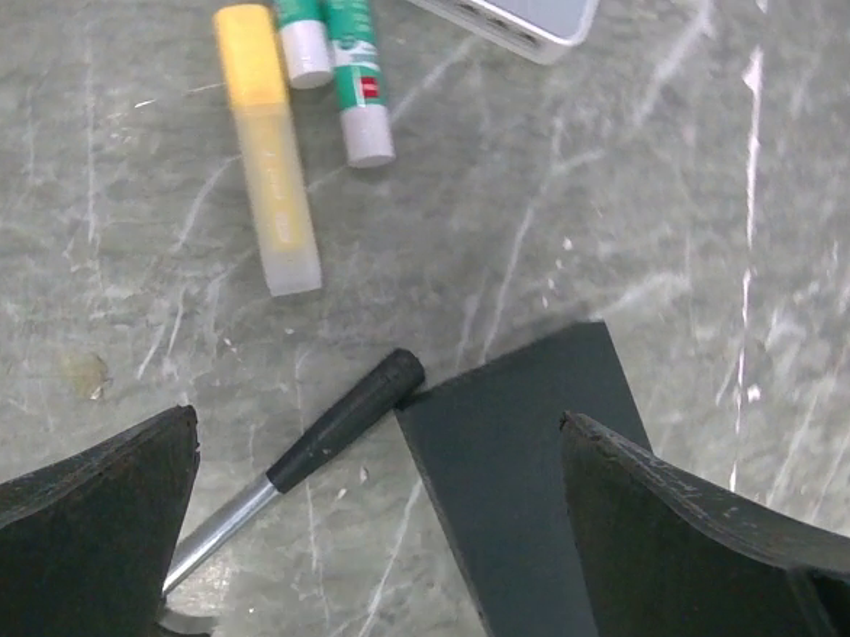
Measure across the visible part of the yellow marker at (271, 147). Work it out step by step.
Physical size ~ 2.1 cm
Edge pixels: (243, 153), (294, 143)
Size in pixels = sqrt((294 - 243)**2 + (153 - 143)**2) = 52 px
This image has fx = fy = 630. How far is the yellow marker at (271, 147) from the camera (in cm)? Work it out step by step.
Distance from the camera = focal length * physical size / size in pixels = 630 * 2.1 / 52 = 25.4 cm
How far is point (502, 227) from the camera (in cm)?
29.3
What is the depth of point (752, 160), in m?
0.319
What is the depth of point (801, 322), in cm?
32.7
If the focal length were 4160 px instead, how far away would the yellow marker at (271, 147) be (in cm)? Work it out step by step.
Distance from the camera = focal length * physical size / size in pixels = 4160 * 2.1 / 52 = 168.0 cm
